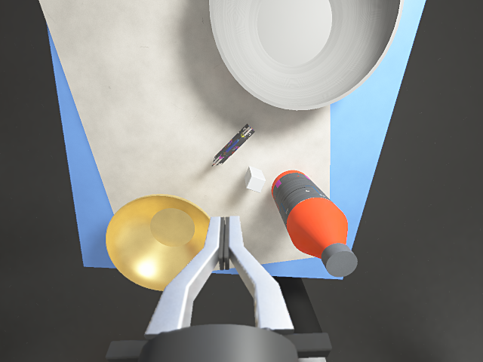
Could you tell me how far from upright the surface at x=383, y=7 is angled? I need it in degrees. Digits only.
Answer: 32
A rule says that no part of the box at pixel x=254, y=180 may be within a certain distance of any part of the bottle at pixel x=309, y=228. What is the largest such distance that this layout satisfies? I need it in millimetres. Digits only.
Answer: 28
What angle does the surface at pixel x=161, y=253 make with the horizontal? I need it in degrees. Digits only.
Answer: 38
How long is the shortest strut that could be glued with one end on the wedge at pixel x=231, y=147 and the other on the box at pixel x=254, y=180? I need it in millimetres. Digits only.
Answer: 33
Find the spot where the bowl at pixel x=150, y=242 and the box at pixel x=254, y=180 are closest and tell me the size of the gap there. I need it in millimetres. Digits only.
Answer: 71
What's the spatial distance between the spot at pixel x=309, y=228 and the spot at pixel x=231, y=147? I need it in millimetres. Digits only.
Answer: 147
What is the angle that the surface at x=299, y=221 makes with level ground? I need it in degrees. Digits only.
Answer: 62
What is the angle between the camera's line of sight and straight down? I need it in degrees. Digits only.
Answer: 19
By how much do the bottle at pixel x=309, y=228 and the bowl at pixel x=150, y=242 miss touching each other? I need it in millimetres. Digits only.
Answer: 99
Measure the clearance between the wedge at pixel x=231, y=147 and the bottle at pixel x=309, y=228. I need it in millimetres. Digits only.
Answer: 82
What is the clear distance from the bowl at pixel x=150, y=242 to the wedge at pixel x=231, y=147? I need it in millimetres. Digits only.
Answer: 64
